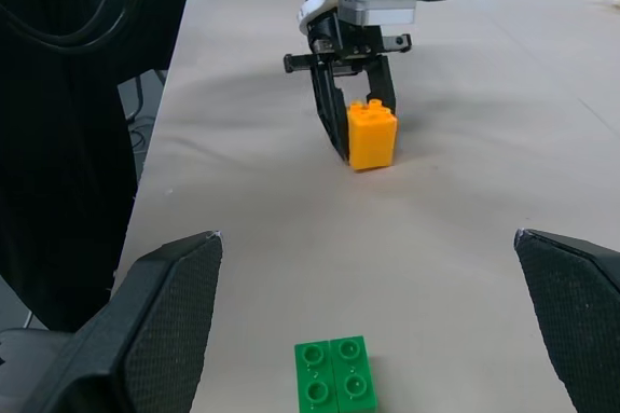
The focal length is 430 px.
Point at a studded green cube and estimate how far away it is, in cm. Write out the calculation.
Pixel: (338, 400)
Endpoints: (298, 396), (373, 386)
Size in the image = sqrt((373 - 298)**2 + (396 - 386)**2) = 76 px
True size ~ 2.9 cm
Depth = focal length * true size / size in the image = 430 * 2.9 / 76 = 16.4 cm
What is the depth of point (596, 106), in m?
0.37
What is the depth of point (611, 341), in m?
0.07
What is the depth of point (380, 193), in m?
0.29
